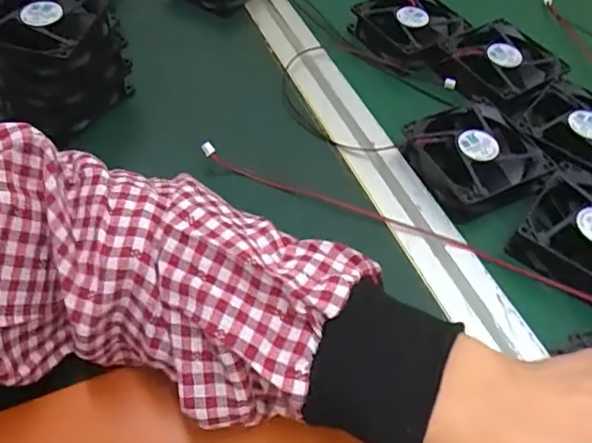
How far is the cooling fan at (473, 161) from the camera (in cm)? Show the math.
Edges: (441, 111), (510, 202)
True span ~ 8.3 cm
Apparent span = sqrt((510 - 441)**2 + (202 - 111)**2) = 114 px
Focal length ~ 560 px
Distance = focal length * true span / apparent span = 560 * 8.3 / 114 = 40.8 cm
